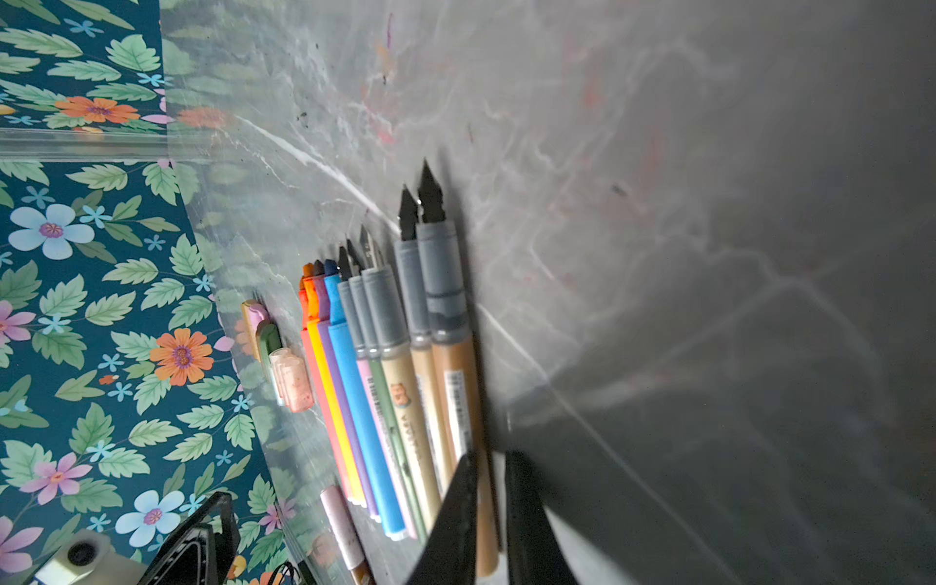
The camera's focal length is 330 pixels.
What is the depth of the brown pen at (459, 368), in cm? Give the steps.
Physical size ≈ 1.1 cm
Endpoints: (437, 371), (476, 366)
Apparent size = √((476 − 437)² + (371 − 366)²) = 39 px
Depth = focal length × physical size ÷ apparent size = 330 × 1.1 ÷ 39 = 9.3 cm
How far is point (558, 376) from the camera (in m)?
0.08
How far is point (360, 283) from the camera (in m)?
0.12
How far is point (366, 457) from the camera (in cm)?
14.7
